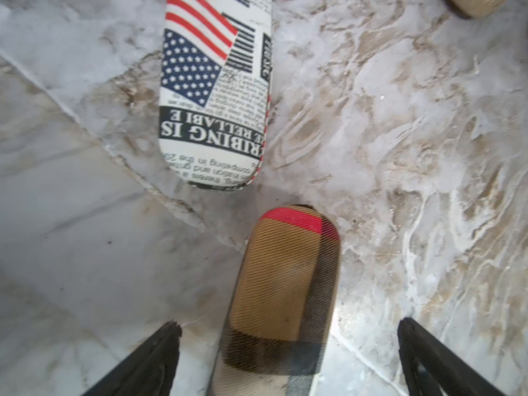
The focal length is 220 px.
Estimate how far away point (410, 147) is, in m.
0.188
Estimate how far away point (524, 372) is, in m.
0.203
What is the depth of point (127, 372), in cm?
6.7
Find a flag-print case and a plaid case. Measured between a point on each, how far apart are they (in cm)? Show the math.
Flag-print case: pixel (217, 33), depth ≈ 12.4 cm
Plaid case: pixel (274, 336), depth ≈ 12.0 cm
Difference in the image plane ≈ 15.9 cm
Depth difference = 12.4 - 12.0 = 0.4 cm
Straight-line distance = sqrt(difference in the image plane^2 + depth difference^2) = sqrt(15.9^2 + 0.4^2) = 15.9 cm
